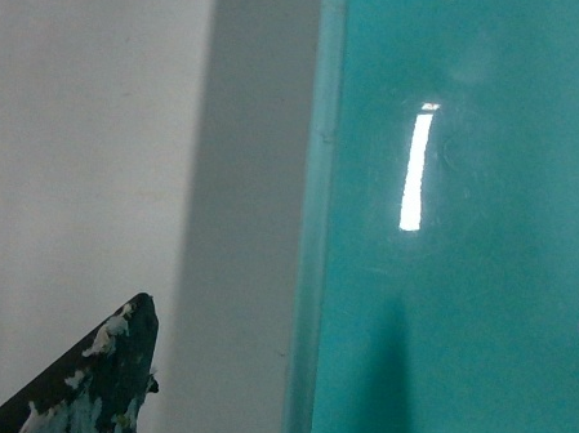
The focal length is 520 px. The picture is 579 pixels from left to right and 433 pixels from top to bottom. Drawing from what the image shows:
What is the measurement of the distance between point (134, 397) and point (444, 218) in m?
0.12

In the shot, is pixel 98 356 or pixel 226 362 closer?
pixel 98 356

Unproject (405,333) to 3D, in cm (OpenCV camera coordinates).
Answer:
(3.8, 3.9, 17.1)

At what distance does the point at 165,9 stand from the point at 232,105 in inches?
1.68

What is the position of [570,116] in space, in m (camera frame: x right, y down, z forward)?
(0.104, -0.037, 0.183)

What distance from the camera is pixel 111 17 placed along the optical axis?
18.3cm

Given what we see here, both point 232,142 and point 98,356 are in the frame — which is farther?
point 232,142

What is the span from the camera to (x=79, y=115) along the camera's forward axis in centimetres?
17.8

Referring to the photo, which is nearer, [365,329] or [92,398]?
[92,398]

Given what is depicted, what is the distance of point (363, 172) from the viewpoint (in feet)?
0.58

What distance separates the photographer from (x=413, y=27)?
7.25 inches

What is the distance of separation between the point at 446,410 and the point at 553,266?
0.06 meters

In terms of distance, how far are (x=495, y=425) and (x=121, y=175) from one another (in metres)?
0.15

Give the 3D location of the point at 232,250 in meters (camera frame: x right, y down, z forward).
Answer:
(-0.019, 0.011, 0.174)

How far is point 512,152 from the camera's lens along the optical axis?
0.593 ft

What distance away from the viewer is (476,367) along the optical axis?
0.561ft

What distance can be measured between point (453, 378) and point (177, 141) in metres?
0.12

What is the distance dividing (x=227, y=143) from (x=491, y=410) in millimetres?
126

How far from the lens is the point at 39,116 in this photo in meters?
0.18

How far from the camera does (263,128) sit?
0.18 metres

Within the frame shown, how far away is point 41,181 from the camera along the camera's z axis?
0.17m
